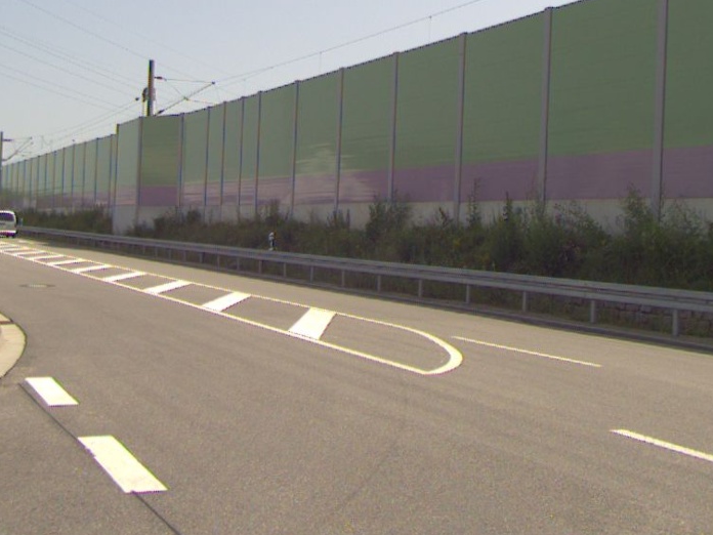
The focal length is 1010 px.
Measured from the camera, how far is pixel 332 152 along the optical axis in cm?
3517

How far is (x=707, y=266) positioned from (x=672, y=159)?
3.09 metres

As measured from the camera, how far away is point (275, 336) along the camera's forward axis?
12803mm

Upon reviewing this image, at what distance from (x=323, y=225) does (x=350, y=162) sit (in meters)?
2.28

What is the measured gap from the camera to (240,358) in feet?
35.7

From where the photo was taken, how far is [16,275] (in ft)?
75.0

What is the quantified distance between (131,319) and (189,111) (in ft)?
117

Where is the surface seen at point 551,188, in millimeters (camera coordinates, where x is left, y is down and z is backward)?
(-4612, -1853, -24856)

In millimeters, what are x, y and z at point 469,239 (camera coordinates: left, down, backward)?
(-2826, -724, -26227)

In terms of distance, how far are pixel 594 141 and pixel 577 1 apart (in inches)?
129

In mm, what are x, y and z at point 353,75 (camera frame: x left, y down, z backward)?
(162, -6221, -33925)

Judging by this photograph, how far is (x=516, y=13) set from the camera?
85.7 feet

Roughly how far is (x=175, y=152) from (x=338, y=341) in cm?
3977

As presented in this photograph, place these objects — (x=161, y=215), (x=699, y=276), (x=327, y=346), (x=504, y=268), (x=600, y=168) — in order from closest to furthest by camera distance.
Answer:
(x=327, y=346) < (x=699, y=276) < (x=504, y=268) < (x=600, y=168) < (x=161, y=215)

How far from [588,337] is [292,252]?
16.4m

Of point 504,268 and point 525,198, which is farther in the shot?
point 525,198

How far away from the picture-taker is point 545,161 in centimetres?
2505

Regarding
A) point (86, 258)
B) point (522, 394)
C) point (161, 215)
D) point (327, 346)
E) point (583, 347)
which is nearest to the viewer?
point (522, 394)

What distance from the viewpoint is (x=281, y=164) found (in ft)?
128

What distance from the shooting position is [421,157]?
98.7 ft

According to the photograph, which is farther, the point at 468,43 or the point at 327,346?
the point at 468,43

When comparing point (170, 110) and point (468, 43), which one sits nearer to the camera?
point (468, 43)

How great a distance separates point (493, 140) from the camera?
88.3 feet
